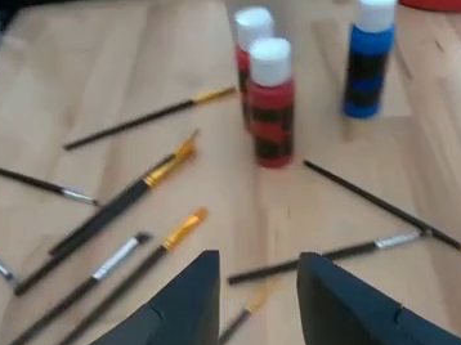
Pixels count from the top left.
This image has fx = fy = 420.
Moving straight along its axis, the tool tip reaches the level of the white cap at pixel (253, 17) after 238 mm.
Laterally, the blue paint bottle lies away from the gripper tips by 98 mm to the right.
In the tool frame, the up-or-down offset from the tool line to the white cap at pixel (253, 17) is 90 mm up.
